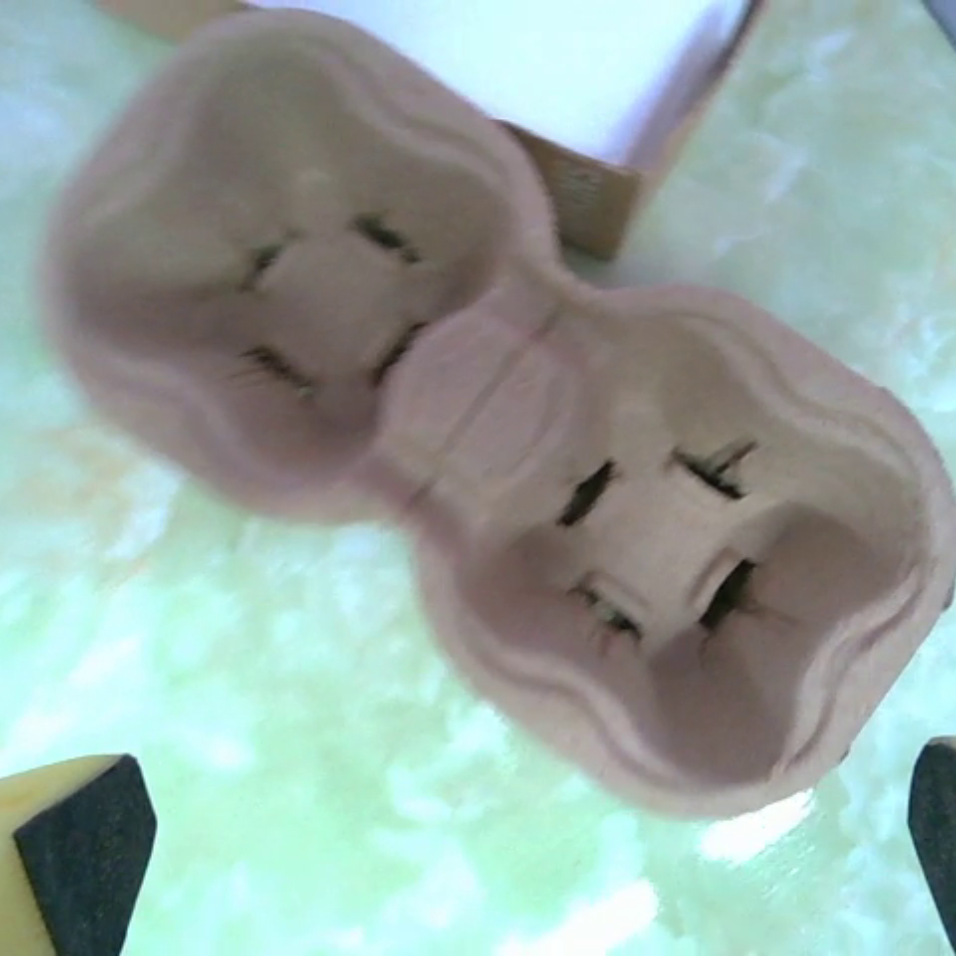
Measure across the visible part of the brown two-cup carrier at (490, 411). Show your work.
True size ~ 21.1 cm
Edge pixels: (102, 143), (890, 688)
Apparent size = sqrt((890 - 102)**2 + (688 - 143)**2) = 958 px
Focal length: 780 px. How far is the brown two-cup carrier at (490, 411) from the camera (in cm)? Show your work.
Distance from the camera = focal length * true size / apparent size = 780 * 21.1 / 958 = 17.2 cm
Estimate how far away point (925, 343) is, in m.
0.250
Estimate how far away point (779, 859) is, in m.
0.237
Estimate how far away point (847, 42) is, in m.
0.258
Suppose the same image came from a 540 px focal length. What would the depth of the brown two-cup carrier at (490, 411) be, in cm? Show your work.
Distance from the camera = focal length * true size / apparent size = 540 * 21.1 / 958 = 11.9 cm
